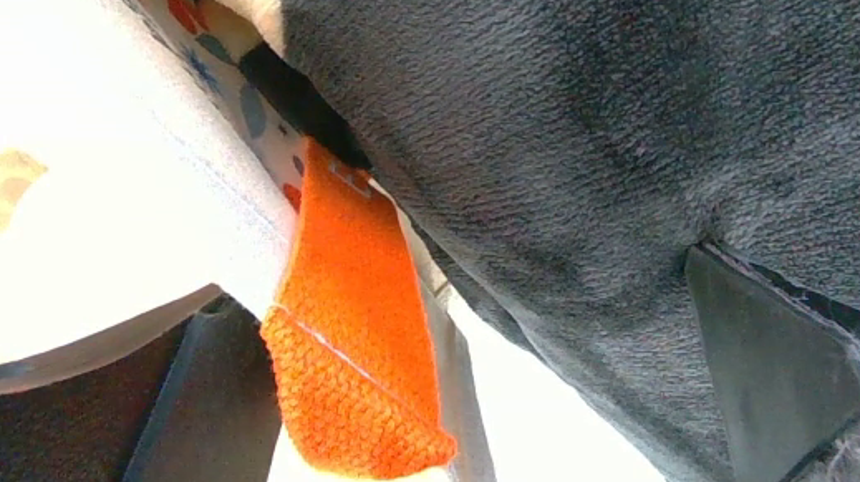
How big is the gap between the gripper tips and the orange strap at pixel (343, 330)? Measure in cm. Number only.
4.5
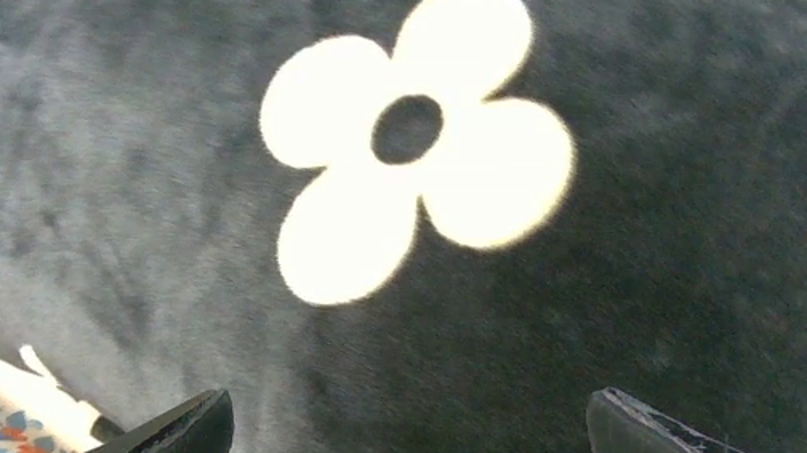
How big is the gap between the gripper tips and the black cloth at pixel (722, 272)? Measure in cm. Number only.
10.0
